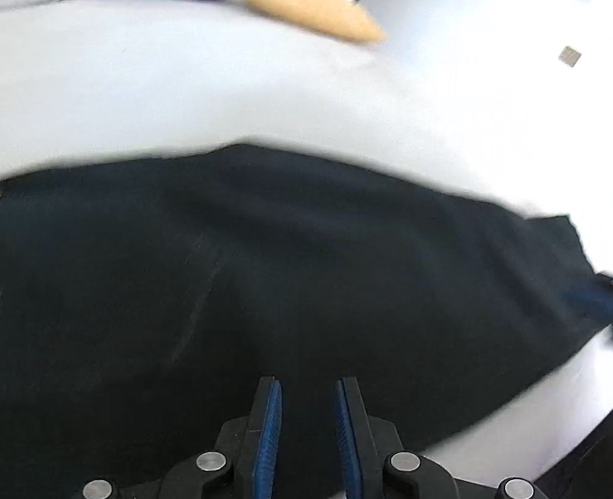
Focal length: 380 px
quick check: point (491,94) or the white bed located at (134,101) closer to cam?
The white bed located at (134,101)

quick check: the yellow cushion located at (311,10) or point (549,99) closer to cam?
The yellow cushion located at (311,10)

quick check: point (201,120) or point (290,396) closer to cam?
Point (290,396)

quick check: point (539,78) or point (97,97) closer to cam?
Point (97,97)

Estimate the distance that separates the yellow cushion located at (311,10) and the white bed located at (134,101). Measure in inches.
~29.9 inches

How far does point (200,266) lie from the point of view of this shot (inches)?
~8.5 inches

